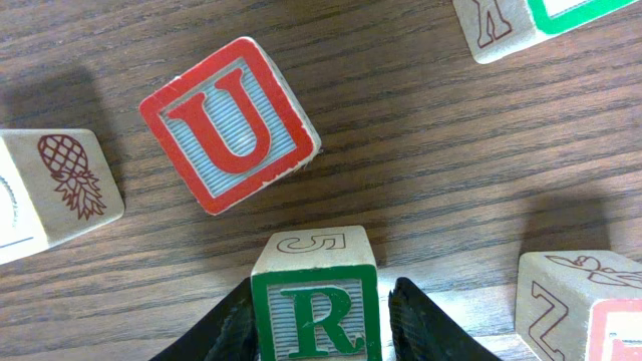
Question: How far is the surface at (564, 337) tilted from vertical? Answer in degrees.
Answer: 2 degrees

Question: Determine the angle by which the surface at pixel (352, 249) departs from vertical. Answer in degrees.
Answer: 0 degrees

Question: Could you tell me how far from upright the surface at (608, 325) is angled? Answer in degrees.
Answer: 79 degrees

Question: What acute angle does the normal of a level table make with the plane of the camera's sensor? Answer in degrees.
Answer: 81 degrees

